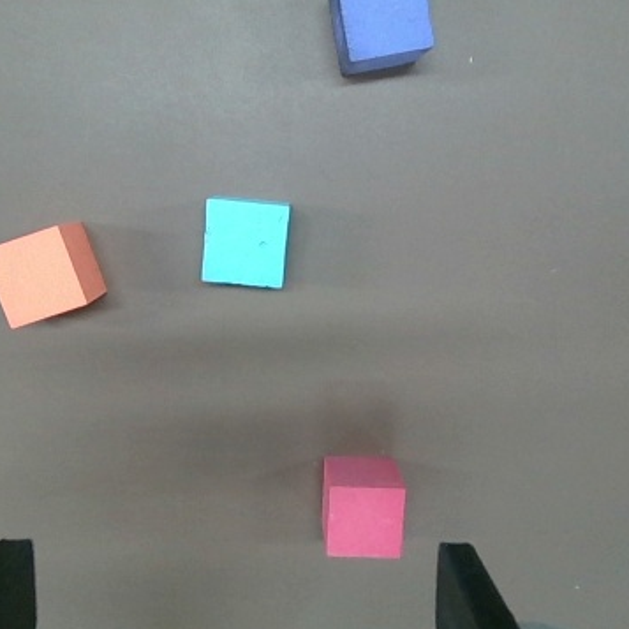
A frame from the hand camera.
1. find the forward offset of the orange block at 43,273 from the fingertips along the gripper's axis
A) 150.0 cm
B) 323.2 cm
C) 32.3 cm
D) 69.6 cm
C
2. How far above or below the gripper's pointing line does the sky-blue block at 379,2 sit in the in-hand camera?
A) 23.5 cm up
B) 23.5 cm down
A
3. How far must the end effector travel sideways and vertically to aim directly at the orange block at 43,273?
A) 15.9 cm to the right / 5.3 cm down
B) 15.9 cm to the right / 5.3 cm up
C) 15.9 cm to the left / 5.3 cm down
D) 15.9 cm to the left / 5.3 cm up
D
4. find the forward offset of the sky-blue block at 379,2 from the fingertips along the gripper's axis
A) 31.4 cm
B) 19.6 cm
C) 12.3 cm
A
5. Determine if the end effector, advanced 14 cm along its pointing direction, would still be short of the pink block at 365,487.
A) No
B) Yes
B
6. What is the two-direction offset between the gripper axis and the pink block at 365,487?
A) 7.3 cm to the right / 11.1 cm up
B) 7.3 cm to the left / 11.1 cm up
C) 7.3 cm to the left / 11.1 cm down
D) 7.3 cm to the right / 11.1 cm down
D
